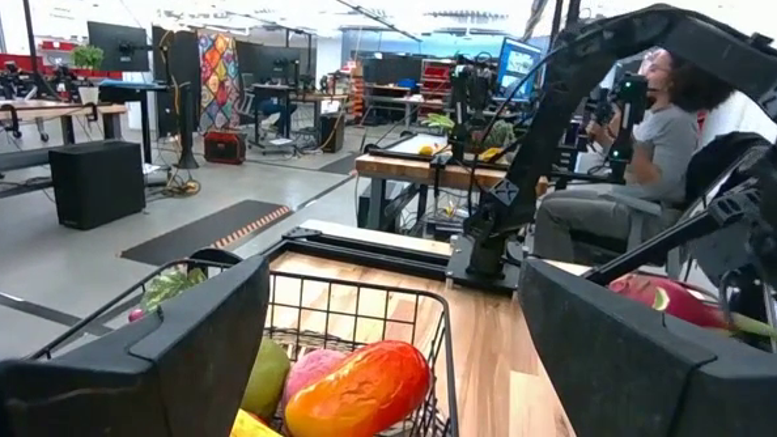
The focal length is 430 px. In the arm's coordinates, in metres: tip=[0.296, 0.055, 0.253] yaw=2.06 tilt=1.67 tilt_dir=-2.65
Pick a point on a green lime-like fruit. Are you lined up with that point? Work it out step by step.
Green lime-like fruit: at (271, 369)
Spot straight below the gripper: below the picture
Error right in the picture ≈ -0.082 m
Error up in the picture ≈ 0.218 m
Picture right, in the arm's axes = (cos(yaw), sin(yaw)) = (cos(2.06), sin(2.06)) = (-0.470, 0.883)
Picture up, in the arm's axes = (-sin(yaw), cos(yaw)) = (-0.883, -0.470)
Move = error right * picture right + error up * picture up = -0.082 * (-0.470, 0.883) + 0.218 * (-0.883, -0.470) = (-0.154, -0.175) m
New position = tip + move = (0.296, 0.055) + (-0.154, -0.175) = (0.142, -0.120) m
Distance to move = sqrt((-0.154)^2 + (-0.175)^2) = 0.233 m
Lined up (within 0.02 m)? 0.233 >= 0.02, so no
